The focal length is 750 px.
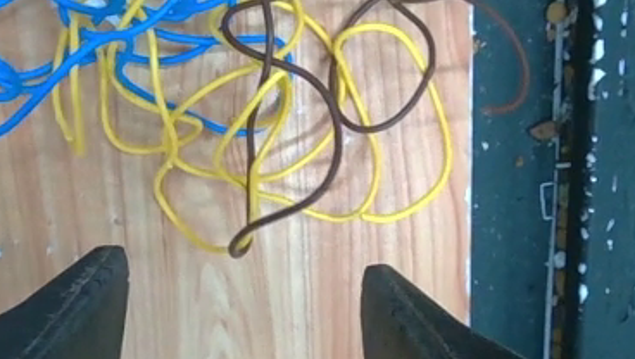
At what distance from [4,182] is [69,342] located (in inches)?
4.20

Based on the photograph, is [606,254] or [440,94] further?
[606,254]

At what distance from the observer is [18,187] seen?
0.636 ft

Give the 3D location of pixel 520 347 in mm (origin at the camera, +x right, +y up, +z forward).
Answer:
(70, -59, 268)

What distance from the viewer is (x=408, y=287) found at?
129 mm

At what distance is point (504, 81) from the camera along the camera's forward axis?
9.13 inches

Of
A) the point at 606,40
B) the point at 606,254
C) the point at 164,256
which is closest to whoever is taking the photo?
the point at 164,256

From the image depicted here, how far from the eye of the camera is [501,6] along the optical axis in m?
0.22

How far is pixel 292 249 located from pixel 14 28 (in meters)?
0.10

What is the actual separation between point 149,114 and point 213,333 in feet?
0.23

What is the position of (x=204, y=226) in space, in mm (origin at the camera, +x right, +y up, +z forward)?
(-33, -14, 211)

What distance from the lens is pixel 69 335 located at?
0.10m

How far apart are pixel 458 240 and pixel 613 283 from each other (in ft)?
0.20

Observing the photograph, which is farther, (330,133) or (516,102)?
(516,102)

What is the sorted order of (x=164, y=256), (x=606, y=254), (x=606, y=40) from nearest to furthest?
(x=164, y=256) < (x=606, y=40) < (x=606, y=254)

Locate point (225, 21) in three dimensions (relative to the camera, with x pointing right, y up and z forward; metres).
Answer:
(-0.024, 0.041, 0.192)

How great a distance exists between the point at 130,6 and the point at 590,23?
13.7 centimetres

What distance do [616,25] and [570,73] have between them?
19 millimetres

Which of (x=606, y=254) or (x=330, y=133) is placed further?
(x=606, y=254)

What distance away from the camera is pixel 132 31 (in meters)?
0.18

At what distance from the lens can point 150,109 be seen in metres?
0.20

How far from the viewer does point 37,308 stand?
0.11 metres

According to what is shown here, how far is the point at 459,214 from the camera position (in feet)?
0.76
